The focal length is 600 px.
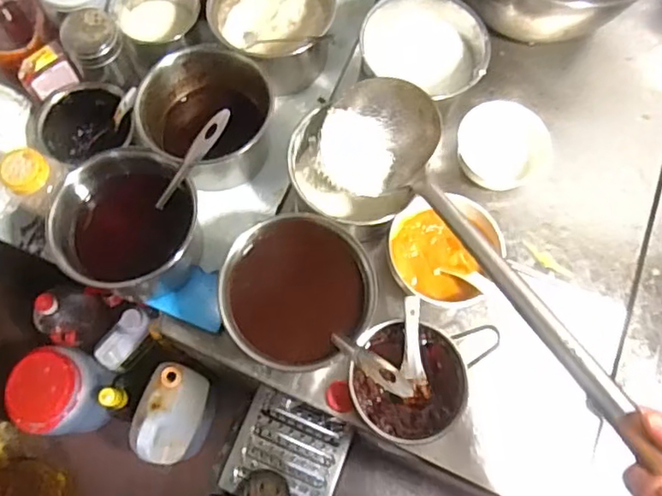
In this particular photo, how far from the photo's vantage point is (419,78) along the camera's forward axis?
0.725 metres

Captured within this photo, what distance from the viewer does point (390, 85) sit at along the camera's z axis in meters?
0.667

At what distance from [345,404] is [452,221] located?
24.5 cm

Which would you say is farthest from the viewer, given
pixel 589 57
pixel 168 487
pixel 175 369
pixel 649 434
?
pixel 168 487

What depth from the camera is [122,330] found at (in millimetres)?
1364

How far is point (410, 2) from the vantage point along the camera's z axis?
724 millimetres

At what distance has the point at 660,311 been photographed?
765 millimetres

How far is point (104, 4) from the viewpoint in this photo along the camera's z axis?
73.8 cm

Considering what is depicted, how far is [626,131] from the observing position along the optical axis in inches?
32.70

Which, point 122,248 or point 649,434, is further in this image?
point 122,248

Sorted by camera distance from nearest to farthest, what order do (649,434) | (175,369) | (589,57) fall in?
(649,434) → (589,57) → (175,369)

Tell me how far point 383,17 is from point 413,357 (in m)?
0.398

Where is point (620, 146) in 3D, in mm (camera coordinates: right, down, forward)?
(387, -139, 824)

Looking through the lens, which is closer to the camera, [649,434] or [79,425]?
[649,434]

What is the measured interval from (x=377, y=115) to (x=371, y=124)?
0.015 metres

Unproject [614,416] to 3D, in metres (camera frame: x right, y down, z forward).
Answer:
(0.194, 0.114, 0.444)

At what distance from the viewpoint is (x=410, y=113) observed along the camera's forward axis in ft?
2.178

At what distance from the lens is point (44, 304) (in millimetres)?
1188

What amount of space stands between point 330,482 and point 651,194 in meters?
0.977

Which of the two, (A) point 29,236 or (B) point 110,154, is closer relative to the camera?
(B) point 110,154

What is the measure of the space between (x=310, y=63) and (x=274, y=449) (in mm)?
980

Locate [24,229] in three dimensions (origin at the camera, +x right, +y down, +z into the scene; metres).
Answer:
(-0.384, -0.024, 0.734)

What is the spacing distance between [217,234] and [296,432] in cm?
85.5
